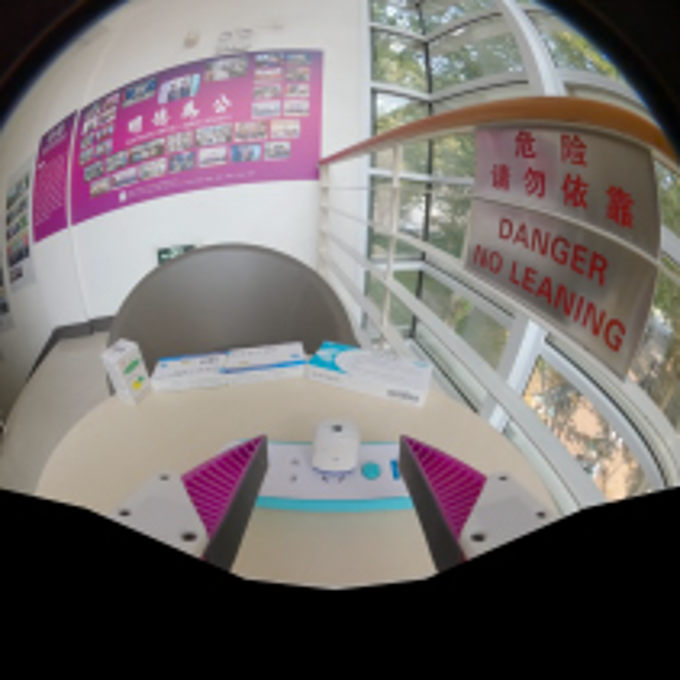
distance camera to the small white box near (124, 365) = 0.27 m
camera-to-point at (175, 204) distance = 1.63 m
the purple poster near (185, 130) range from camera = 1.34 m
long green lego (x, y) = not in frame
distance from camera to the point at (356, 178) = 1.90 m
